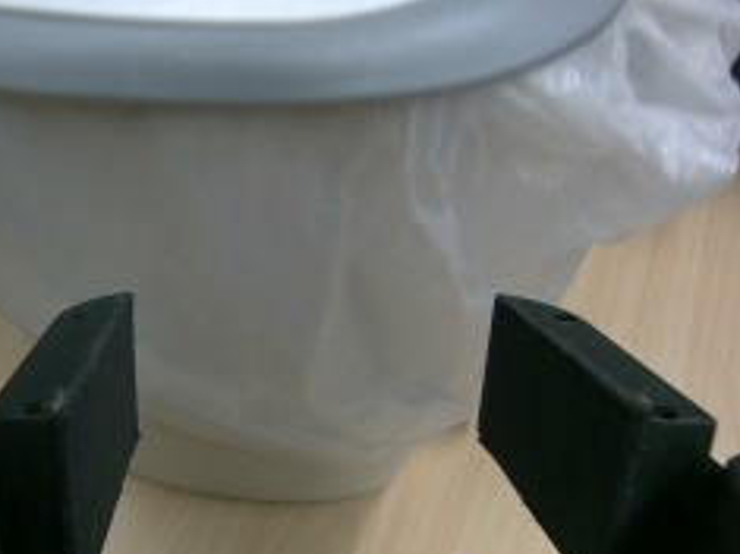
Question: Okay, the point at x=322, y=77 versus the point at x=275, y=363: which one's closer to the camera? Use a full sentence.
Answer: From the camera's viewpoint, the closer of the point at x=322, y=77 and the point at x=275, y=363 is the point at x=322, y=77.

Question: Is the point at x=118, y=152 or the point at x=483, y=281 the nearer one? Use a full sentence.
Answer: The point at x=118, y=152 and the point at x=483, y=281 differ in depth, and the closer of them is the point at x=118, y=152.

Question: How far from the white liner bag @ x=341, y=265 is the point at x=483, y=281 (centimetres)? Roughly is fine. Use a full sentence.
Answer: The distance separating the point at x=483, y=281 and the white liner bag @ x=341, y=265 is roughly 4 cm.

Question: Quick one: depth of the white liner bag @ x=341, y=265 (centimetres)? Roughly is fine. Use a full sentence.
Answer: The camera is separated from the white liner bag @ x=341, y=265 by 17 cm.

